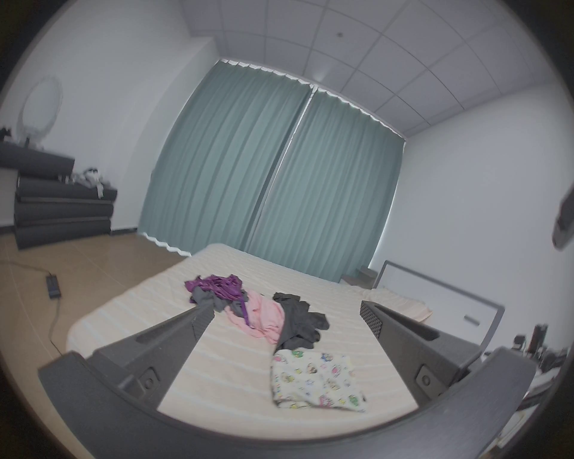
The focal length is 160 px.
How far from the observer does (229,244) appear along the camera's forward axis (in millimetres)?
1845

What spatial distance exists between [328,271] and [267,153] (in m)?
1.73

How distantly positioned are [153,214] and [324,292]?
7.453 feet

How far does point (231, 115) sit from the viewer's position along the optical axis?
168.2cm

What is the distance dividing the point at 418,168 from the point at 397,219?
2.574 feet

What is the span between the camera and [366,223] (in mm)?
2030

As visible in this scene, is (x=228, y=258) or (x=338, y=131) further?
(x=338, y=131)

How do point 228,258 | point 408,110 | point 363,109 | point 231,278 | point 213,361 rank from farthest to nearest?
1. point 363,109
2. point 408,110
3. point 228,258
4. point 231,278
5. point 213,361

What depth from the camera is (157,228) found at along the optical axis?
1709 millimetres

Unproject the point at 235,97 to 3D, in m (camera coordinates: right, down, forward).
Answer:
(-0.701, -1.800, 1.655)

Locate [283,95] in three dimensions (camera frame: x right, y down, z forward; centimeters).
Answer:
(-3.7, -185.2, 172.7)

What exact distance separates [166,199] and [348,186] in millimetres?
2407

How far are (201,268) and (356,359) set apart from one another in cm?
95.7

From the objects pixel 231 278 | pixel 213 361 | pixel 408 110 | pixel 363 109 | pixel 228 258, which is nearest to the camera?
pixel 213 361

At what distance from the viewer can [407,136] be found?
190.4 centimetres

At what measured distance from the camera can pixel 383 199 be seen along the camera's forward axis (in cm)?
202.6

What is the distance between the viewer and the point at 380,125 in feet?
6.34

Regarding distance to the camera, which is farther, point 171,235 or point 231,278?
point 171,235

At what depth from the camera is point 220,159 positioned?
1.74m

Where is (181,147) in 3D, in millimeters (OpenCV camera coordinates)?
(-1374, -1084, 1643)

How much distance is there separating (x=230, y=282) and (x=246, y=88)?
2438mm

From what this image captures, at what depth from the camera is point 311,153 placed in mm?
1847
